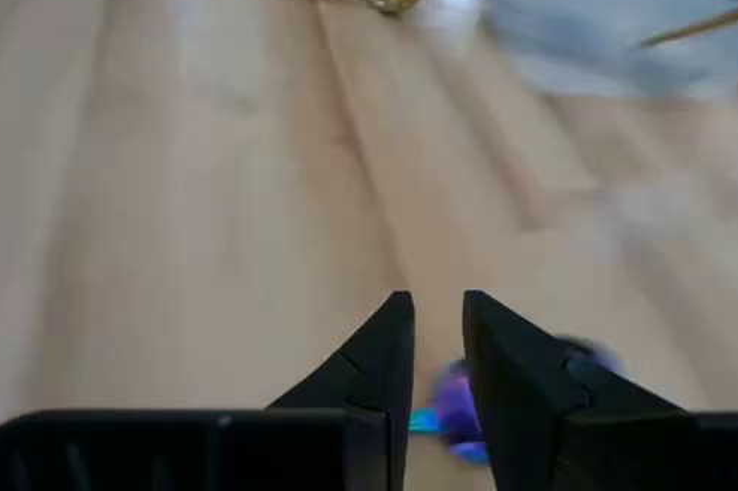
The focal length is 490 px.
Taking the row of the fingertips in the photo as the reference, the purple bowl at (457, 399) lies below it.
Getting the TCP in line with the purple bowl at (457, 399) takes 1.0 cm to the right and 6.2 cm down.
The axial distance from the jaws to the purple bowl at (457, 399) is 4.3 cm.
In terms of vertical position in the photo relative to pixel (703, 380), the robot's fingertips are further up.
